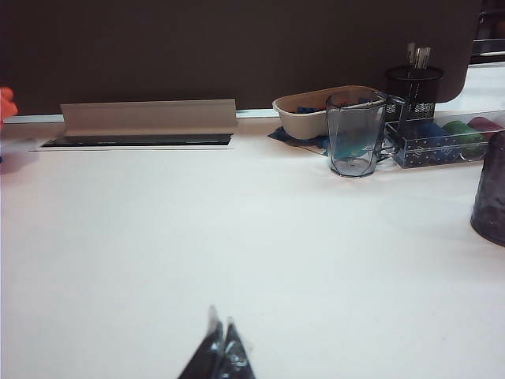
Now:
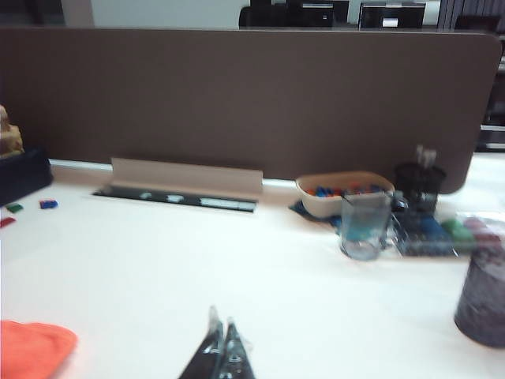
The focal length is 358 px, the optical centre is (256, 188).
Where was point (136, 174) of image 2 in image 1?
[91, 121]
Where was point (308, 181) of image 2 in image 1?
[288, 100]
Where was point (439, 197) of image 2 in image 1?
[437, 105]
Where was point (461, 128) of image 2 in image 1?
[457, 17]
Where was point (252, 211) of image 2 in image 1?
[228, 143]
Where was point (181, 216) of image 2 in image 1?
[145, 158]
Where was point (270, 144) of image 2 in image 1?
[240, 66]
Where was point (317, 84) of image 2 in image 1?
out of view
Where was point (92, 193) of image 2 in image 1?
[42, 145]
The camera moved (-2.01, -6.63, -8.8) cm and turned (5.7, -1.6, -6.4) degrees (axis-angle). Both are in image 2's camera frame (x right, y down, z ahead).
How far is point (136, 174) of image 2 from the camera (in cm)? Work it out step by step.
Same point in image 1: (91, 121)
Lens distortion: small
Without the rotation = (91, 121) rotated by (-5.7, 1.6, 6.4) degrees = (112, 141)
Shift in y = 141 − 174 = -33 px
Pixels from centre = 141 − 188 = -47 px
Depth = (focal length × move down − pixels from centre × move ahead) / shift = (358 × (-6.63) − (-47) × (-8.8)) / (-33) = (-2373.54 − 413.6) / (-33) = -2787.14 / (-33) = 84.5 cm
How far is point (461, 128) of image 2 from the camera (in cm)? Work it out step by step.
Same point in image 1: (457, 17)
Lens distortion: small
Without the rotation = (457, 17) rotated by (-5.7, 1.6, 6.4) degrees = (478, 79)
Shift in y = 79 − 128 = -49 px
Pixels from centre = 79 − 188 = -109 px
Depth = (focal length × move down − pixels from centre × move ahead) / shift = (358 × (-6.63) − (-109) × (-8.8)) / (-49) = (-2373.54 − 959.2) / (-49) = -3332.74 / (-49) = 68.0 cm
